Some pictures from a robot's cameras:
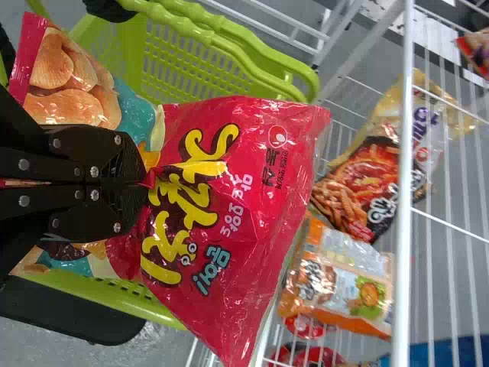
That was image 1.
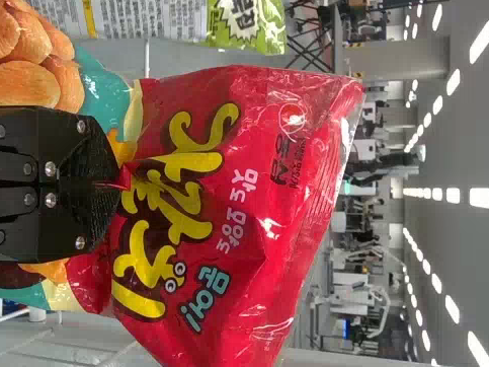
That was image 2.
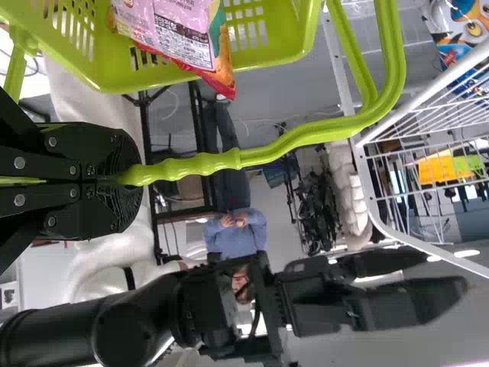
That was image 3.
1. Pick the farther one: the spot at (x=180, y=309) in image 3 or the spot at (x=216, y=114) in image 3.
spot at (x=216, y=114) in image 3
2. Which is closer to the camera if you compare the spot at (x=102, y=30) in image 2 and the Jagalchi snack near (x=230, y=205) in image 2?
Jagalchi snack near (x=230, y=205) in image 2
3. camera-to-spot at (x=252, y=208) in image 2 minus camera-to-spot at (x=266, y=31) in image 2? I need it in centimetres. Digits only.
-13.2
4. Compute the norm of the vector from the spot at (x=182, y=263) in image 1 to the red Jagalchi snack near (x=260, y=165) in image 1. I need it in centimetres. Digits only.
7.2
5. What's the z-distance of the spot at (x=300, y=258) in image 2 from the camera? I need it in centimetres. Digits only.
17.5
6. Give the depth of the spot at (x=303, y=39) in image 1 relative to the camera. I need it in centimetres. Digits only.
169.5
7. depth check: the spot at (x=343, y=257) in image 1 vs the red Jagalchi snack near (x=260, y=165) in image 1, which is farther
spot at (x=343, y=257) in image 1
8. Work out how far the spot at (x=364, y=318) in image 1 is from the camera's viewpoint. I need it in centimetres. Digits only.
47.0
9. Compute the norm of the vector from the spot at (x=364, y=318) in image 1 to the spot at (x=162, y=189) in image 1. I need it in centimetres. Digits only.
42.7
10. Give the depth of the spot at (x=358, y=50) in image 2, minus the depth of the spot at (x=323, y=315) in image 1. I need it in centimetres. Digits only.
558.7
